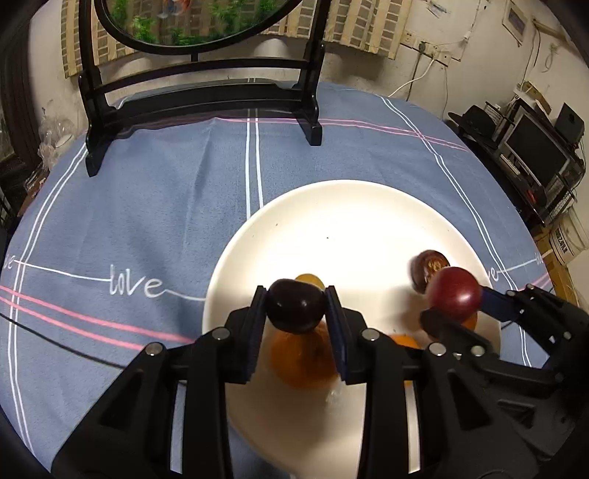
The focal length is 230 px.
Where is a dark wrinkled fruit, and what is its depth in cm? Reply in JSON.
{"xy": [295, 305], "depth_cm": 10.5}
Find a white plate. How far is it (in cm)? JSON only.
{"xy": [356, 235], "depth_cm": 20.3}
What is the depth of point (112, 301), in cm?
13.7
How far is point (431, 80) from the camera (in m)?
0.80
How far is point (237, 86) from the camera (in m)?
0.27
